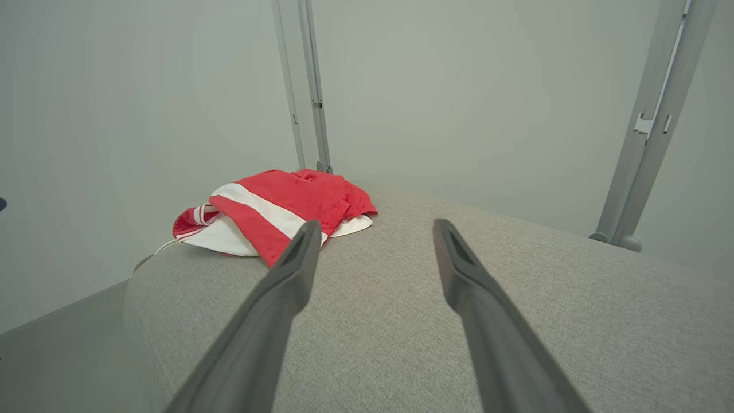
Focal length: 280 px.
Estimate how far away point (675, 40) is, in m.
0.456
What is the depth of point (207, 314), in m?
0.329
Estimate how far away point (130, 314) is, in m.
0.369
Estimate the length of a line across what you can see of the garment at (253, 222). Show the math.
Physical size ~ 25.8 cm
Edge pixels: (197, 245), (351, 183)
Size in pixels = sqrt((351 - 197)**2 + (245 - 183)**2) = 166 px
